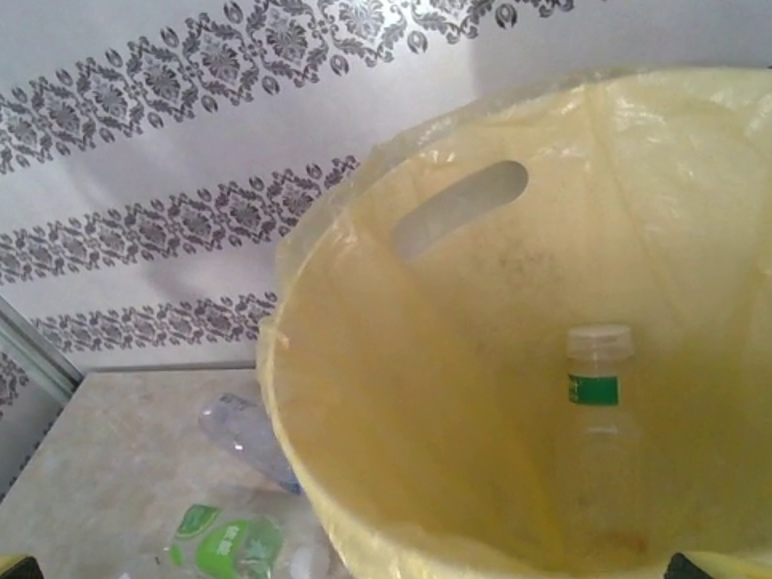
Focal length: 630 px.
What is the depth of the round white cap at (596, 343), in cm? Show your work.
Physical size ≈ 3.9 cm
Edge pixels: (568, 343), (632, 343)
Size in pixels = 632 − 568 = 64 px
Distance from the camera = focal length × physical size / size in pixels = 630 × 3.9 / 64 = 38.4 cm
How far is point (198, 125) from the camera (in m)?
0.523
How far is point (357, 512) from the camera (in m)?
0.203
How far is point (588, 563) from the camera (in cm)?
43.0
